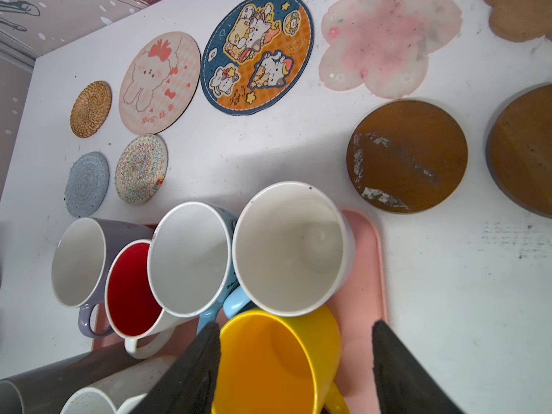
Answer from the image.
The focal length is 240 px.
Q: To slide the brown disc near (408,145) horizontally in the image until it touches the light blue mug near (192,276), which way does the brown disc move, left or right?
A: left
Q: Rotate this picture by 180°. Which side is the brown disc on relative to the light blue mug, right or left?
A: left
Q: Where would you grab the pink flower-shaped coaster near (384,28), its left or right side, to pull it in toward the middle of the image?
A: left
